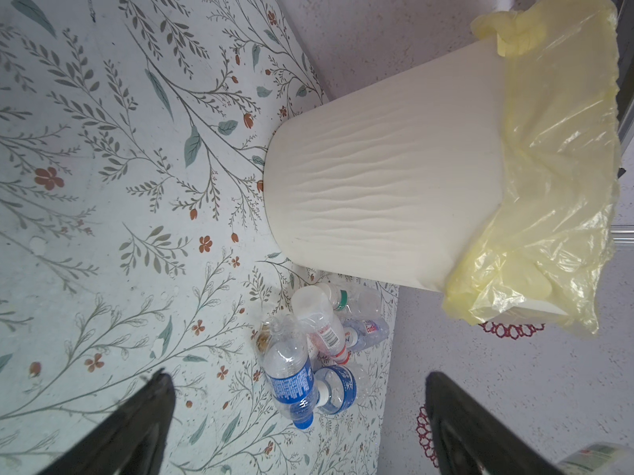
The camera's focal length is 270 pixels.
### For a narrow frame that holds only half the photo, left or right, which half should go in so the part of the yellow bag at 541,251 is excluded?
Left.

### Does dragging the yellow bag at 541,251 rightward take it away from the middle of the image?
Yes.

